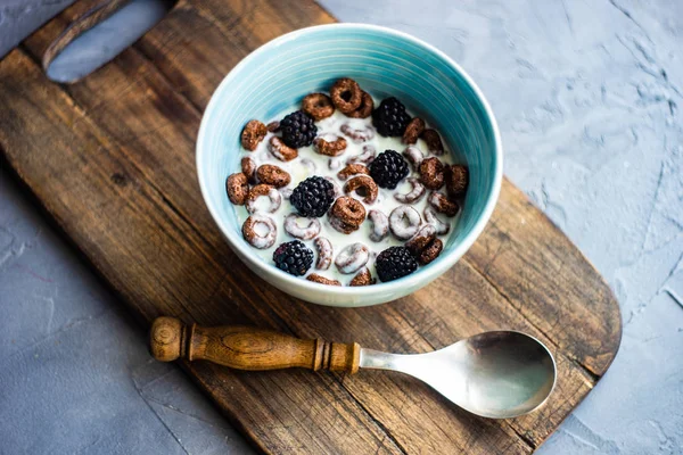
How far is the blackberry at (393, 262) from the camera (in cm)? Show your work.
Edges: (375, 270), (415, 256)
Actual span across the line of sight: about 2.0 cm
Span in the image = sqrt((415 - 375)^2 + (270 - 256)^2) = 42 px
Focal length: about 1020 px
Depth = focal length * actual span / span in the image = 1020 * 2.0 / 42 = 48.6 cm
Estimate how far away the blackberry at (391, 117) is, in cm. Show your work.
Edges: (391, 96), (391, 137)
Actual span across the line of sight: about 2.1 cm
Span in the image = 137 - 96 = 41 px
Depth = focal length * actual span / span in the image = 1020 * 2.1 / 41 = 52.2 cm
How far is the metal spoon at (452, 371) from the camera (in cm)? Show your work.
Edges: (156, 358), (556, 374)
Actual span across the line of sight: about 20.1 cm
Span in the image = sqrt((556 - 156)^2 + (374 - 358)^2) = 400 px
Depth = focal length * actual span / span in the image = 1020 * 20.1 / 400 = 51.3 cm
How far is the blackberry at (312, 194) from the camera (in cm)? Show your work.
Edges: (289, 197), (335, 197)
Actual span across the line of sight: about 2.3 cm
Span in the image = 335 - 289 = 46 px
Depth = focal length * actual span / span in the image = 1020 * 2.3 / 46 = 51.0 cm
